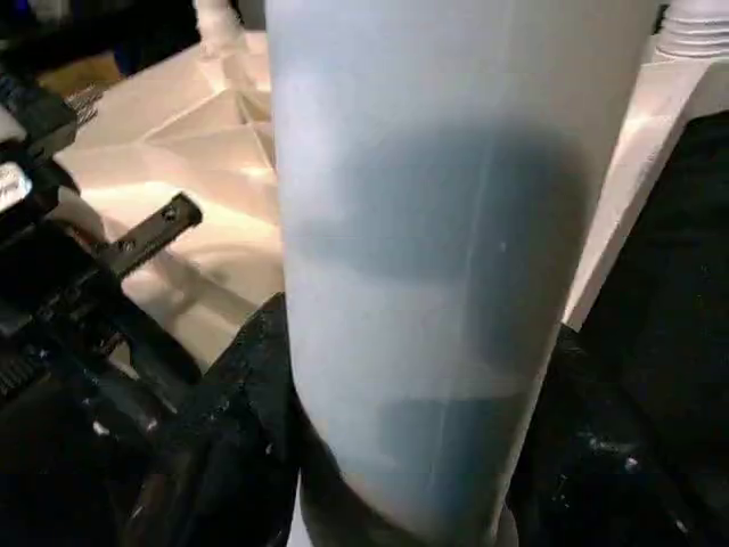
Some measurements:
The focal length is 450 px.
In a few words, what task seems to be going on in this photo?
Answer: Gripping a whitish plastic container
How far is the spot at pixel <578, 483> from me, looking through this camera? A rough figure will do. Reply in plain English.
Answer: In this image, the depth of the spot at pixel <578, 483> is roughly 65 mm.
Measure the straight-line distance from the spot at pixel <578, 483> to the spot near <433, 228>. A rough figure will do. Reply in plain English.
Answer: Measured in 3D, the distance from the spot at pixel <578, 483> to the spot near <433, 228> is 45 mm.
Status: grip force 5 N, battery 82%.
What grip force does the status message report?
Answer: The reported grip force is 5 N.
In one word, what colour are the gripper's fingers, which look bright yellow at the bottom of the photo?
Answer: Black
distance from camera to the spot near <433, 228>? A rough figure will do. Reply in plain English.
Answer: Looking through the camera, the spot near <433, 228> is about 49 mm away.
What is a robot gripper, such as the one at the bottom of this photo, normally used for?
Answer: It is normally used for grasping and holding objects.
